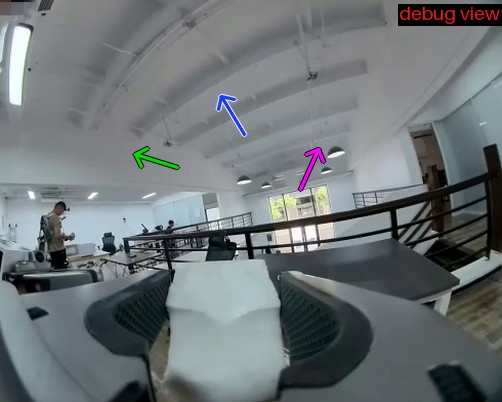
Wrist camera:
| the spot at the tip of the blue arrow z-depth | 10.5 feet |
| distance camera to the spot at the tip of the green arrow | 10.8 feet |
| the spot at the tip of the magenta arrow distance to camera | 22.7 feet |
